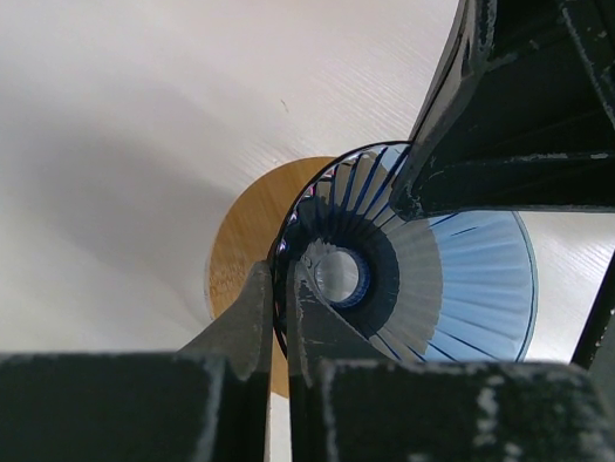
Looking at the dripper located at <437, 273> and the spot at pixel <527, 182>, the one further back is the dripper located at <437, 273>.
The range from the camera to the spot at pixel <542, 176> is 0.138 m.
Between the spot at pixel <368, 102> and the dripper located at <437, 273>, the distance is 0.192 m.
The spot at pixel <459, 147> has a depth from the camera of 0.136 m.
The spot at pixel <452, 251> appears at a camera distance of 0.197 m.
